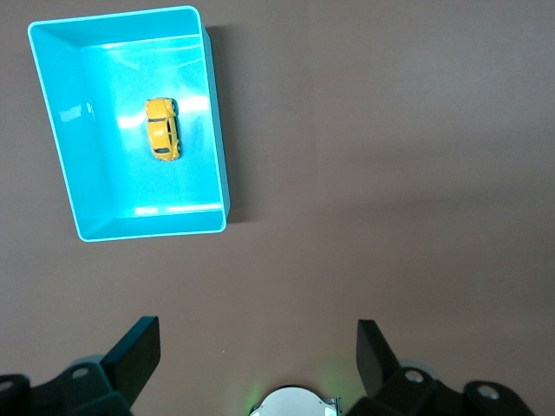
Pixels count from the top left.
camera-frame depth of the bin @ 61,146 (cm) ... 50.7
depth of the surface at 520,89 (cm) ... 55.9
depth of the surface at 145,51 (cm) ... 55.7
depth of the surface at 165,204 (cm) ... 62.5
